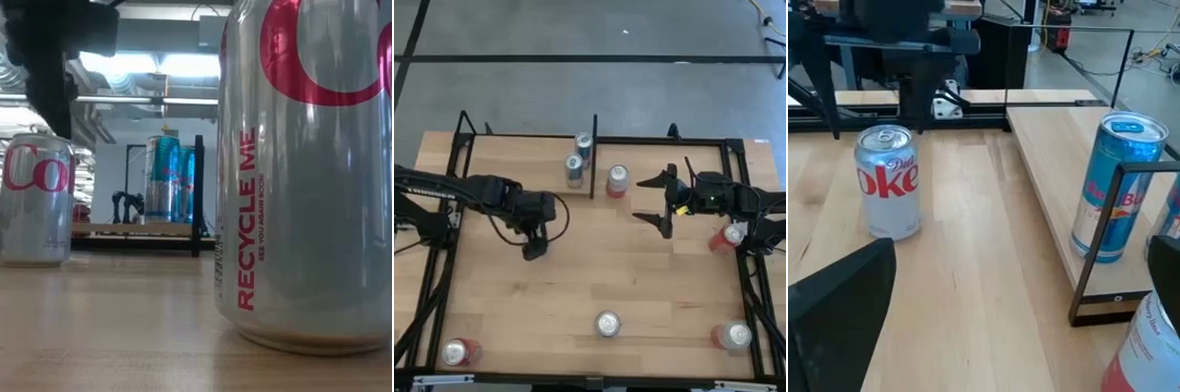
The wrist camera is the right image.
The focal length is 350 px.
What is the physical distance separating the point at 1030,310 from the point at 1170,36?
4498 mm

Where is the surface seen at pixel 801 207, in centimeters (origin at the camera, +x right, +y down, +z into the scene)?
(-23.5, 1.5, 45.8)

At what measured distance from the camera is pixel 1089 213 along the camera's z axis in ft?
1.043

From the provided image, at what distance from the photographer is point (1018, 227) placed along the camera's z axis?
44.1cm

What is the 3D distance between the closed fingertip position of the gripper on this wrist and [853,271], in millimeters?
50

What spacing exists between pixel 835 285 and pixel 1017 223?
15.07 inches

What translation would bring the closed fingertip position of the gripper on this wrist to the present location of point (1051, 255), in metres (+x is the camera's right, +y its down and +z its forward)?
(0.067, 0.050, 0.298)

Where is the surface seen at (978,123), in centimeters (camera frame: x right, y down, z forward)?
(-1.1, -13.2, 64.9)

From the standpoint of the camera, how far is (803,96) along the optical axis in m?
0.585

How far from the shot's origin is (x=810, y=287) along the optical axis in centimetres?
7.3

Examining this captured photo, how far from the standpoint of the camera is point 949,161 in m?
0.558

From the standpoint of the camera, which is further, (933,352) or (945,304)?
(945,304)

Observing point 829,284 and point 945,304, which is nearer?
point 829,284

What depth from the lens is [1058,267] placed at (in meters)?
0.393

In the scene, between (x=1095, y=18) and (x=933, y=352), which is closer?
(x=933, y=352)

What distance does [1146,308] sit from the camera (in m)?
0.221

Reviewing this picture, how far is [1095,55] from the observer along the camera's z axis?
372.6 centimetres

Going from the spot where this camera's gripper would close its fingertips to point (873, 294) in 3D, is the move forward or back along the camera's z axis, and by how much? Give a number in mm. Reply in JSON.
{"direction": "back", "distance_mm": 20}

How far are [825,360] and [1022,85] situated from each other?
274.2cm

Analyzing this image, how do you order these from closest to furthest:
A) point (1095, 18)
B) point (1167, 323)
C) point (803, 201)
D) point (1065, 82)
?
point (1167, 323)
point (803, 201)
point (1065, 82)
point (1095, 18)

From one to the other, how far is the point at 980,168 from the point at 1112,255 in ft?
0.873

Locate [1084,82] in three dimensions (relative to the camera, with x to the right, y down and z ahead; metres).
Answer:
(0.891, -1.006, 3.127)

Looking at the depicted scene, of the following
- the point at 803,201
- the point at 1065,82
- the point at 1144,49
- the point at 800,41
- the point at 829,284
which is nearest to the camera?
the point at 829,284

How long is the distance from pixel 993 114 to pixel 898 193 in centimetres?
33.8

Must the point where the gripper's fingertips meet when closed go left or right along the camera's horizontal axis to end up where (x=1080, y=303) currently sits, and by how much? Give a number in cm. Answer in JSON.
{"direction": "right", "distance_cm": 7.4}

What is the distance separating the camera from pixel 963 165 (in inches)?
21.69

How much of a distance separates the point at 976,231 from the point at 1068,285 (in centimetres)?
12.6
